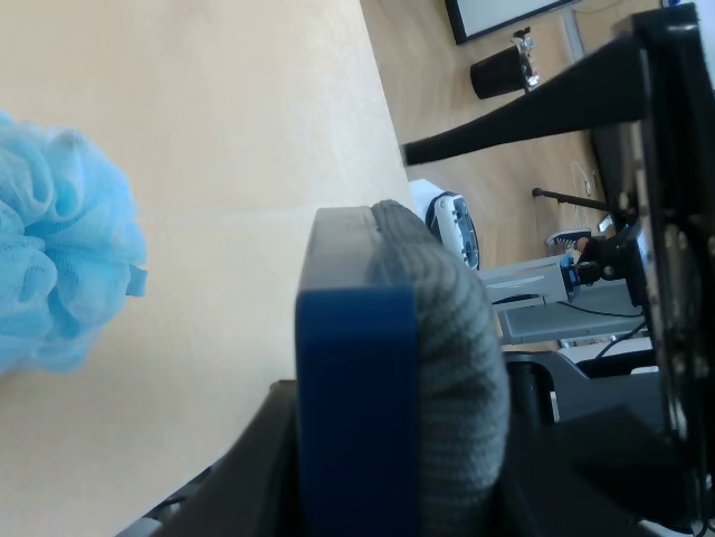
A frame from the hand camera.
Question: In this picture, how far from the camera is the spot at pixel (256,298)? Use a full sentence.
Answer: The z-distance from the camera to the spot at pixel (256,298) is 57.3cm.

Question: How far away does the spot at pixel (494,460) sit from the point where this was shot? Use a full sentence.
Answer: The spot at pixel (494,460) sits 8.6cm from the camera.

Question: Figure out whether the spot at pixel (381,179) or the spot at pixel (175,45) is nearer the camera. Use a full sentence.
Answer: Of the spot at pixel (175,45) and the spot at pixel (381,179), the one in front from the camera's view is the spot at pixel (175,45).

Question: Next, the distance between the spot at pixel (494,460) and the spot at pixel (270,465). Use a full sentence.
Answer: The spot at pixel (494,460) and the spot at pixel (270,465) are 2.9cm apart.

